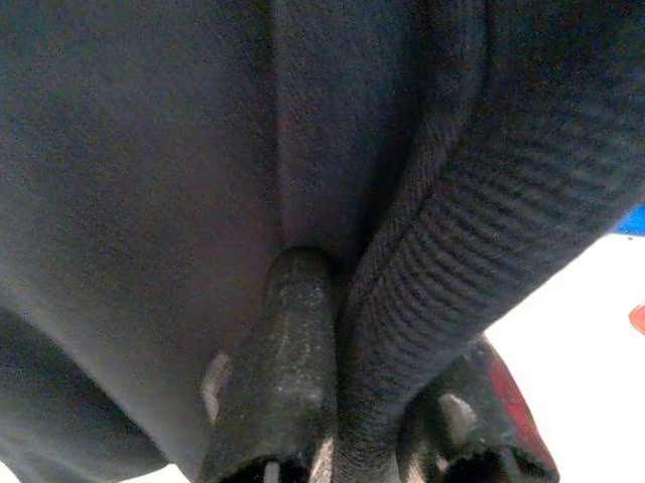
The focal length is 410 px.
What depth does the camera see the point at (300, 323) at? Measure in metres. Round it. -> About 0.06m
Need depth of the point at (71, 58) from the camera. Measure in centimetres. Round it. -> About 7cm
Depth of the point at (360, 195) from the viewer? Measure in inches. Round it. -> About 3in
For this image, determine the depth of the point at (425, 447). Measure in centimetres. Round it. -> About 5cm
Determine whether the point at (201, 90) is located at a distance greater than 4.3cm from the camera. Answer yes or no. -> Yes
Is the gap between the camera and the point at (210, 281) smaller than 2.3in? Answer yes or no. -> No
